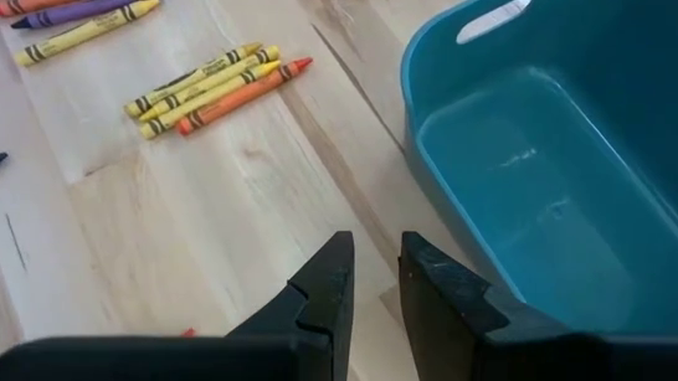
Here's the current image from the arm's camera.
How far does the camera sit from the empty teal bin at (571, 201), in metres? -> 0.229
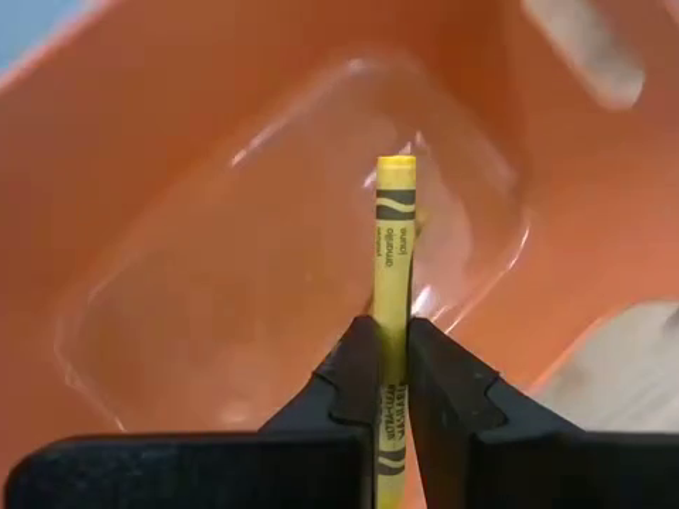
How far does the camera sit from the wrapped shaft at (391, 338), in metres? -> 0.096
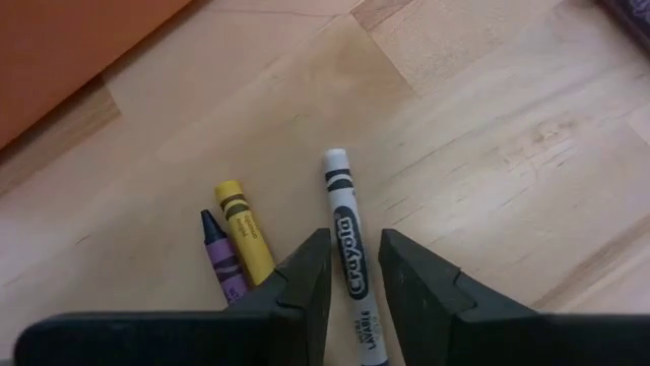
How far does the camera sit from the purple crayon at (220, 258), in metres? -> 0.110
